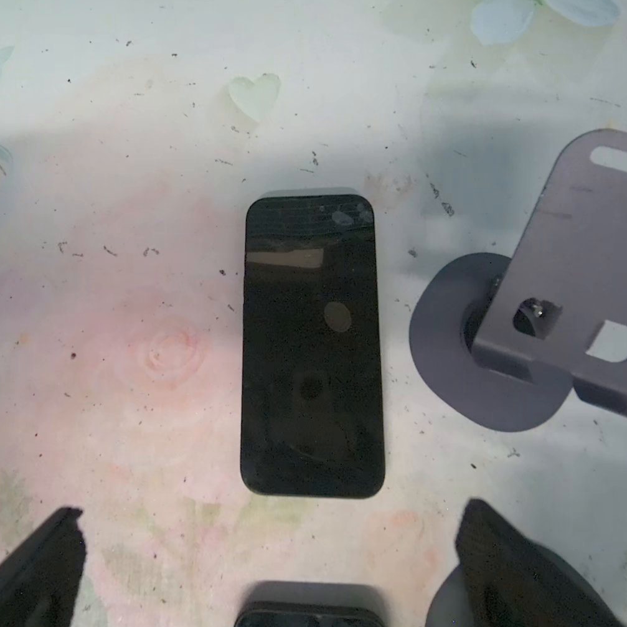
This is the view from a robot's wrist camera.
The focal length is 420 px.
1. Hey, can you tell me whether the empty grey stand at (614, 269) is to the left of the gripper?
1) No
2) Yes
1
2. Which way, left or right, should the empty grey stand at (614, 269) be dragged across the image to reach the flat phone at (309, 347)?
1) left
2) right
1
3. Would a 20 cm forward shift leave the gripper's fingertips beyond the flat phone at (309, 347)?
1) No
2) Yes
2
